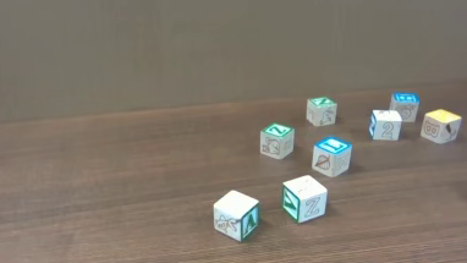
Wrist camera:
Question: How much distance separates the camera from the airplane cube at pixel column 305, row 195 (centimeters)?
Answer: 35.8 cm

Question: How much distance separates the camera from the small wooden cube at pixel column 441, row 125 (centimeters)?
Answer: 47.4 cm

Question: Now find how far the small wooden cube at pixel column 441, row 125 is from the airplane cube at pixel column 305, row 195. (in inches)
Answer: 9.3 in

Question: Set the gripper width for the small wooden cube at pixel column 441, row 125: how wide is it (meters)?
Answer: 0.042 m

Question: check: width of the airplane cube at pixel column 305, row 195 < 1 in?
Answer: No

